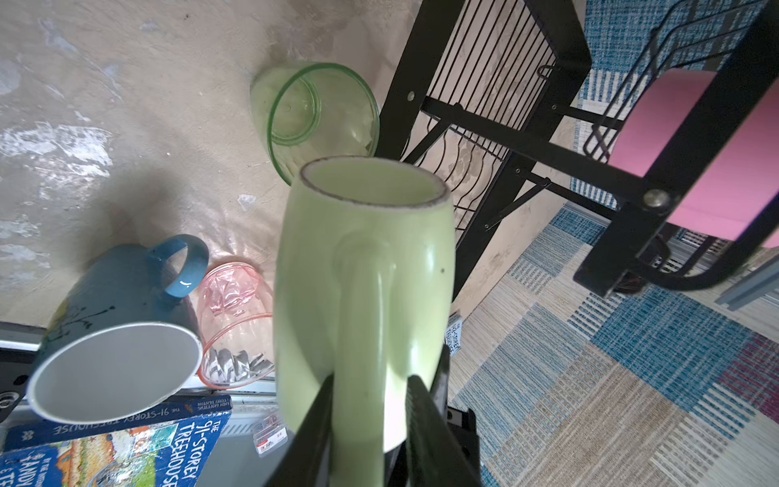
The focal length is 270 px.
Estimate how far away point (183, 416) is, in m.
0.328
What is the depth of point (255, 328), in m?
0.344
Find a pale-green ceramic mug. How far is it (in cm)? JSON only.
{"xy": [345, 254], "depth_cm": 7.8}
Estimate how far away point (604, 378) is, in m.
0.658
